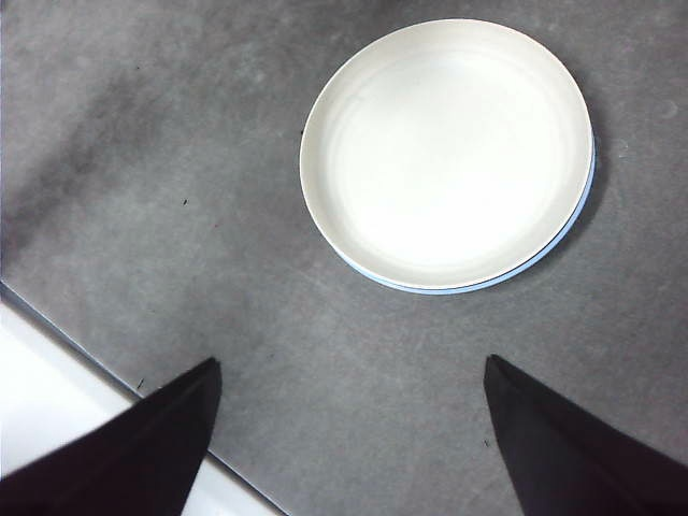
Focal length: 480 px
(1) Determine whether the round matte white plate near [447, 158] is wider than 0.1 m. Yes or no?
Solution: Yes.
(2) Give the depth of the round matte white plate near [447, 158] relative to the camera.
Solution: 0.365 m.
